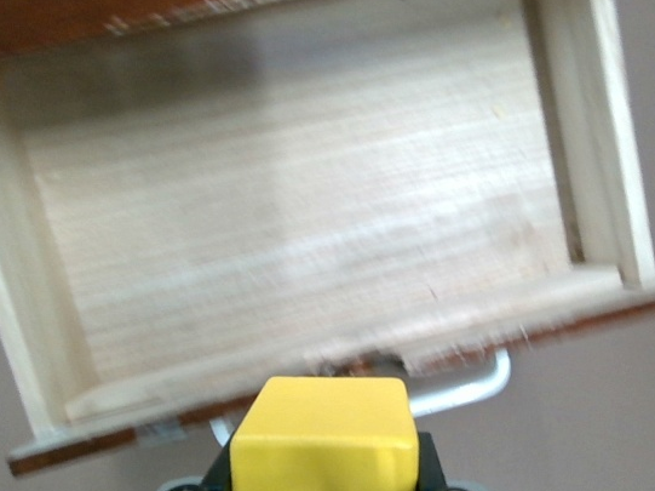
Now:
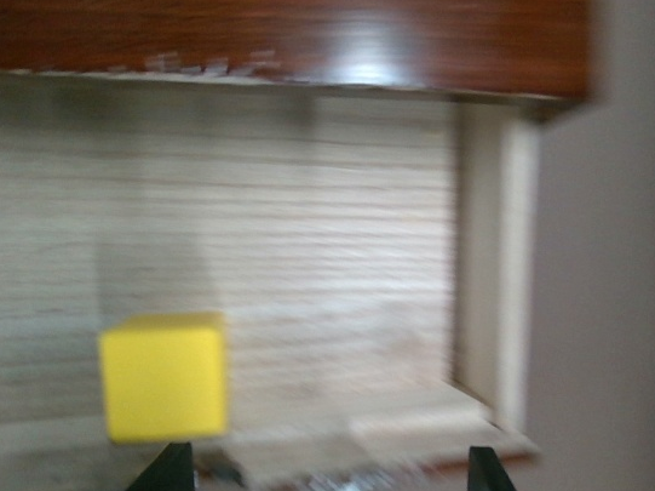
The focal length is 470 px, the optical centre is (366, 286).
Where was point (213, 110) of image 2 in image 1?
[299, 51]
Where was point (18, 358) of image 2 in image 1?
[185, 305]
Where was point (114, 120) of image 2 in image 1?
[219, 82]
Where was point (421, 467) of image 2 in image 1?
[562, 322]
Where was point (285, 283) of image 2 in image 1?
[394, 195]
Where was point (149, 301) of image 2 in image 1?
[279, 235]
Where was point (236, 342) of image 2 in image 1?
[361, 259]
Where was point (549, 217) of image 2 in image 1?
[637, 102]
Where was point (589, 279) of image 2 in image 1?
out of view
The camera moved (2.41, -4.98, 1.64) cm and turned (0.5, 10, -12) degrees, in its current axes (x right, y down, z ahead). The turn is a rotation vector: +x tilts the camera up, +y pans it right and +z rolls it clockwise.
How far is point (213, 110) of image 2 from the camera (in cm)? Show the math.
In image 1: (299, 51)
Lens distortion: small
With the camera's turn undone = (299, 51) rotated by (-0.5, -10, 12) degrees = (266, 31)
Shift in y = 31 - 110 = -79 px
Pixels from centre = 31 - 286 = -255 px
Depth = (focal length * move down - pixels from centre * move ahead) / shift = (470 * (-4.98) - (-255) * 1.64) / (-79) = (-2340.6 - (-418.2)) / (-79) = -1922.4 / (-79) = 24.3 cm
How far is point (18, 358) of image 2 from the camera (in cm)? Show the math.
In image 1: (185, 305)
Lens distortion: small
With the camera's turn undone = (185, 305) rotated by (-0.5, -10, 12) degrees = (83, 260)
Shift in y = 260 - 358 = -98 px
Pixels from centre = 260 - 286 = -26 px
Depth = (focal length * move down - pixels from centre * move ahead) / shift = (470 * (-4.98) - (-26) * 1.64) / (-98) = (-2340.6 - (-42.64)) / (-98) = -2297.96 / (-98) = 23.4 cm
